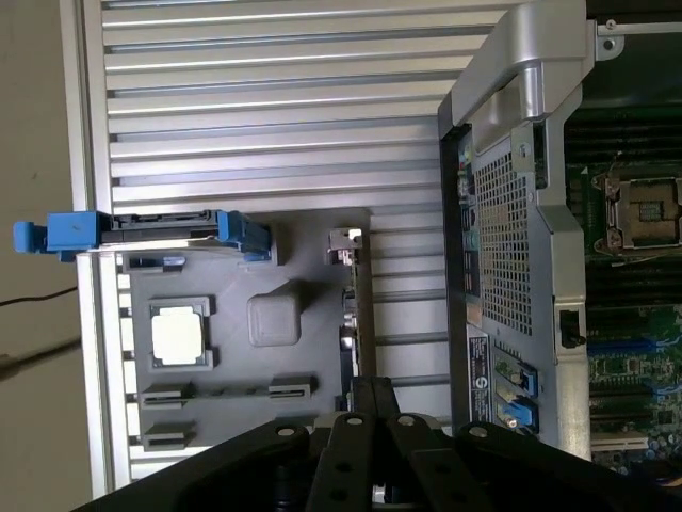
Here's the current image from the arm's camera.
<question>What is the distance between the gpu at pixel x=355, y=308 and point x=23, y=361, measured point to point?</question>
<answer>Roughly 18 inches in a straight line.</answer>
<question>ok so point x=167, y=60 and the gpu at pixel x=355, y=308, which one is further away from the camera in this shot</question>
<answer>Point x=167, y=60 is deeper.</answer>
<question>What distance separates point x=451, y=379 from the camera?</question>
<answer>15 inches, roughly.</answer>
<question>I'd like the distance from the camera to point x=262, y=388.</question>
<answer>Maybe 15 inches.</answer>
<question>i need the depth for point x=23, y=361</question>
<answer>About 20 inches from the camera.</answer>
